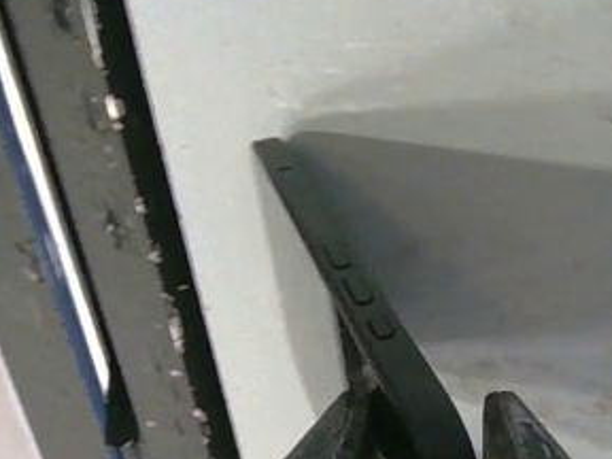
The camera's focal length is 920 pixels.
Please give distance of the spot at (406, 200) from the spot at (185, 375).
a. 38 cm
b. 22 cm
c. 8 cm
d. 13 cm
d. 13 cm
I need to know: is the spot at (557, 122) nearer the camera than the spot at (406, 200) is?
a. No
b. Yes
b. Yes
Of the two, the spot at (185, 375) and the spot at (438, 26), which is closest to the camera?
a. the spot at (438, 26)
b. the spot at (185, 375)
a. the spot at (438, 26)
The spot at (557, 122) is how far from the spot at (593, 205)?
2 cm
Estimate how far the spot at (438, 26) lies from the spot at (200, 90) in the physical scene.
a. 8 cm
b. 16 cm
a. 8 cm
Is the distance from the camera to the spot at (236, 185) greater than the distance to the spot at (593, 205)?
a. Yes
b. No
a. Yes
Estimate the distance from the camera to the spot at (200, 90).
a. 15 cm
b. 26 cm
b. 26 cm
